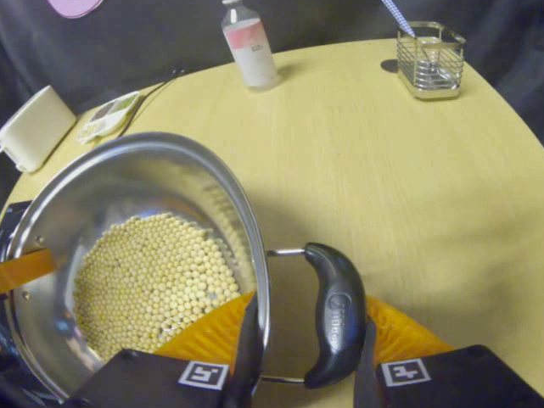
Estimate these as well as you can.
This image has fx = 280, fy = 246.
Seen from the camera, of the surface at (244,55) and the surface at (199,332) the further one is the surface at (244,55).
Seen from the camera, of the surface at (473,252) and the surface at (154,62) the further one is the surface at (154,62).
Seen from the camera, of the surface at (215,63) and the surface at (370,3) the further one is the surface at (215,63).
